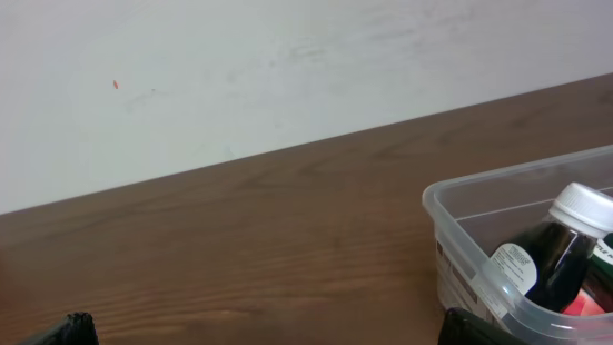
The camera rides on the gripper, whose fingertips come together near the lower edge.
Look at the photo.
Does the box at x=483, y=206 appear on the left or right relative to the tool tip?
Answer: right
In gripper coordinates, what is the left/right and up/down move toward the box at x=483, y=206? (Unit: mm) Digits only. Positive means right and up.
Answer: 166, -48
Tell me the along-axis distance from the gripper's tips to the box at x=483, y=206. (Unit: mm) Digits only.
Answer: 167
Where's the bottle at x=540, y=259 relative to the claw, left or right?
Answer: right
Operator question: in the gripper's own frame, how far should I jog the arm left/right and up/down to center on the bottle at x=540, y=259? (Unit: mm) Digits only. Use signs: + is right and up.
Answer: 165, -51
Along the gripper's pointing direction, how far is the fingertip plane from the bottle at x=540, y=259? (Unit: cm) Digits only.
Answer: 10.2
